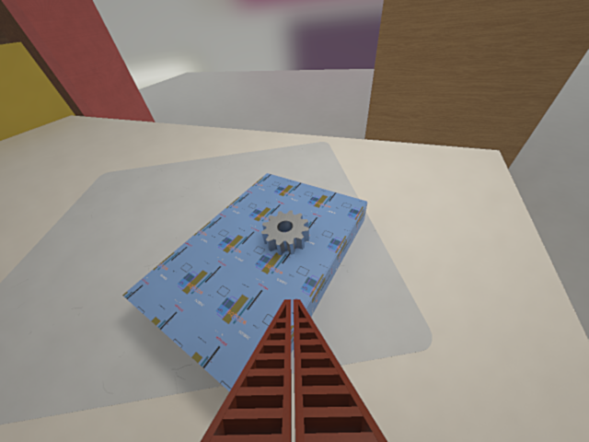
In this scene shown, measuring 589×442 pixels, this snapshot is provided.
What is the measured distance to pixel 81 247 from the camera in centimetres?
29.1

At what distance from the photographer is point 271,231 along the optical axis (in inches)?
8.50

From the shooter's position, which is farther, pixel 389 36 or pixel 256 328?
pixel 389 36

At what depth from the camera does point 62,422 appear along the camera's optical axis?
16.3cm

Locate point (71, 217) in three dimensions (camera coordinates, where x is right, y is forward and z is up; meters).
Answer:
(-0.343, 0.340, 0.005)

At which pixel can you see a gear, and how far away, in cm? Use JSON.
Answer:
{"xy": [285, 238], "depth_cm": 20.8}

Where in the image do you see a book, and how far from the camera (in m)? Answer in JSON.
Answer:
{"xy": [246, 277], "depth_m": 0.200}

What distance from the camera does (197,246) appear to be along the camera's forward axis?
232 millimetres

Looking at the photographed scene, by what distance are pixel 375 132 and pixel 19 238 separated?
1493mm

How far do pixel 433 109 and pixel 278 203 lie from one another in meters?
1.313

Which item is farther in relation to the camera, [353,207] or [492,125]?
[492,125]

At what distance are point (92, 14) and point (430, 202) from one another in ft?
6.497

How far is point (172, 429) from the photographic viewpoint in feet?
0.506

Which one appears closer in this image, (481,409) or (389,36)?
(481,409)

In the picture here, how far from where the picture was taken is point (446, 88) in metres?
1.101

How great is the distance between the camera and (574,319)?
181 mm

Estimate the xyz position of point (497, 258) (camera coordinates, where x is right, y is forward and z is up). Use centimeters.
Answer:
(20.8, 22.7, -3.8)

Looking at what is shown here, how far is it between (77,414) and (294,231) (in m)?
0.216

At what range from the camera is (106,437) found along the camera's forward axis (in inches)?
6.08
